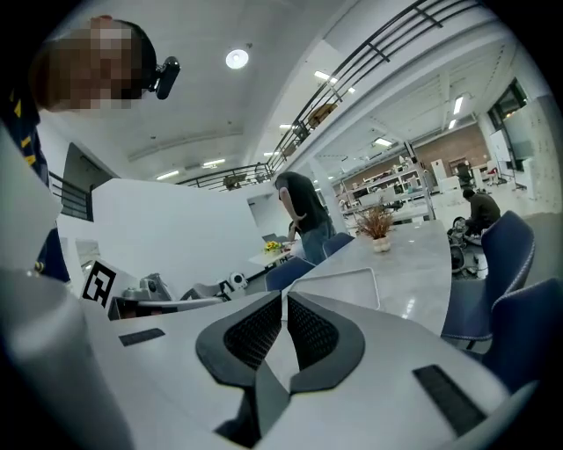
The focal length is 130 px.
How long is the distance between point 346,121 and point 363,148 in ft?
6.46

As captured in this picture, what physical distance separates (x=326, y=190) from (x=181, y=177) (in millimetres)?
6866

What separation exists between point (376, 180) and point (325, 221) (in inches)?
70.17

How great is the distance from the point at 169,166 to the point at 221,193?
4.66m

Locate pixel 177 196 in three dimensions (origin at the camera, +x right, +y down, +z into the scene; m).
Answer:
(-2.209, -0.646, 2.329)

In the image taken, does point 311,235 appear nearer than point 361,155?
Yes

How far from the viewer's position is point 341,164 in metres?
2.49

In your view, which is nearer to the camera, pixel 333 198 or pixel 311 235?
pixel 311 235

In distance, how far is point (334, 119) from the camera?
210.0 cm

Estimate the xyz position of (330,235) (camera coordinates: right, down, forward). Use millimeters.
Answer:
(451, 84, 1217)

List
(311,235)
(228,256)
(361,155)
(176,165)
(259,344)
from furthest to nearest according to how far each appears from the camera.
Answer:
(176,165) → (228,256) → (361,155) → (311,235) → (259,344)

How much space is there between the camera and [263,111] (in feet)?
12.40

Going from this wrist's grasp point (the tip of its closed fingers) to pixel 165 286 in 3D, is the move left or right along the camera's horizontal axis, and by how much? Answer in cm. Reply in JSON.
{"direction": "left", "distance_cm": 226.0}

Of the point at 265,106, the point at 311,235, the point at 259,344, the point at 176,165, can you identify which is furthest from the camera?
the point at 176,165

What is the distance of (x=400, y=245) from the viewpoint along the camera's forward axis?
578 millimetres

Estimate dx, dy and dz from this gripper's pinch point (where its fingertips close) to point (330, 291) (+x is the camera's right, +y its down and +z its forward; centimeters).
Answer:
(20.2, 21.0, 39.1)

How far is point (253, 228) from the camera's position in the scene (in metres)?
3.33

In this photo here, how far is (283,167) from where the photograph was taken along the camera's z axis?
4.14 m

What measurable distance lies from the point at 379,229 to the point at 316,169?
2.95 metres

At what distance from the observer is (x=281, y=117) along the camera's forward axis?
423.5 cm

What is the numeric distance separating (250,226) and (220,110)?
14.133 feet

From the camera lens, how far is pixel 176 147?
4.06 meters

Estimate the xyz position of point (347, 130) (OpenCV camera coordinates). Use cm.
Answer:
(129.5, -194.9, 217.8)

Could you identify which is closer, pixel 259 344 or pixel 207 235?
pixel 259 344

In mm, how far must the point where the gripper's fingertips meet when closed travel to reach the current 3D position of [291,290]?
568

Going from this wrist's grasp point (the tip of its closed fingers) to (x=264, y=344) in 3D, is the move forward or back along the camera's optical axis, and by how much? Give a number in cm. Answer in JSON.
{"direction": "back", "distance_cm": 2.9}

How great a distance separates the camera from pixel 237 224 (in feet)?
10.16
